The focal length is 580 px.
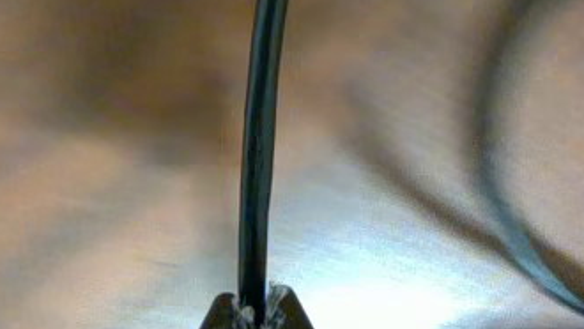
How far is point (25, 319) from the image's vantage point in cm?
13.4

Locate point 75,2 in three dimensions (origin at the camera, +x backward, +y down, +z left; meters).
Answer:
(-0.115, -0.034, 0.045)

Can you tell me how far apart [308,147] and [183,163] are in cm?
2.8

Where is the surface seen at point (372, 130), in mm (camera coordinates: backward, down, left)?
(-126, -8, -17)

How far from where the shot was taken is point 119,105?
0.399 feet

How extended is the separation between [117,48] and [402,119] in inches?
2.47

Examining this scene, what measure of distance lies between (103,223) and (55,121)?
26 millimetres

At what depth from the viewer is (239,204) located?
0.424 feet

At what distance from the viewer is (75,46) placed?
117 millimetres

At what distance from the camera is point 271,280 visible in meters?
0.134

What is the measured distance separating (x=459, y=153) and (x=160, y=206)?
67mm

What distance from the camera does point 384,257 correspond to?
5.30 inches

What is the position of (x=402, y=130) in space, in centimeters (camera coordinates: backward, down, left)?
(-12.7, -0.8, -2.4)

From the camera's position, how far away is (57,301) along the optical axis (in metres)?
0.133

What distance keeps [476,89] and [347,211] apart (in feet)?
0.125

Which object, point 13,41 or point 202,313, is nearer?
point 13,41

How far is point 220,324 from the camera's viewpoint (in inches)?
3.50

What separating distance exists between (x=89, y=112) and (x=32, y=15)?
0.023 m

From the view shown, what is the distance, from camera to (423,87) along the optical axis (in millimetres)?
125
